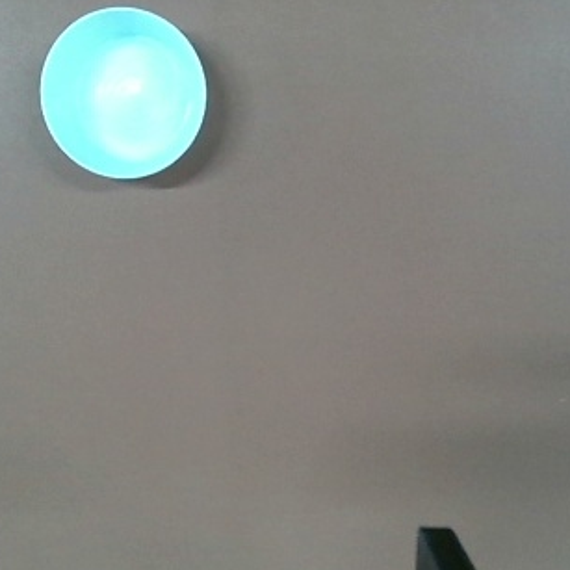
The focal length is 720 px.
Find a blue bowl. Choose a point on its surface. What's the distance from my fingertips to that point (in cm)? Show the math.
Where the fingertips would meet: at (211, 543), depth ≈ 16.4 cm
Blue bowl: at (125, 75), depth ≈ 54.3 cm
Ahead = object depth - fingertip depth = 54.3 - 16.4 = 37.9 cm
Right of the fingertips ≈ -9.0 cm
Down from the fingertips ≈ -21.6 cm
Distance = sqrt(ahead^2 + right^2 + down^2) = sqrt(37.9^2 + (-9.0)^2 + (-21.6)^2) = 44.5 cm
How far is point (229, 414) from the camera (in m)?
0.59
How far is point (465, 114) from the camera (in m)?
0.54
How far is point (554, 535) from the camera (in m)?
0.59
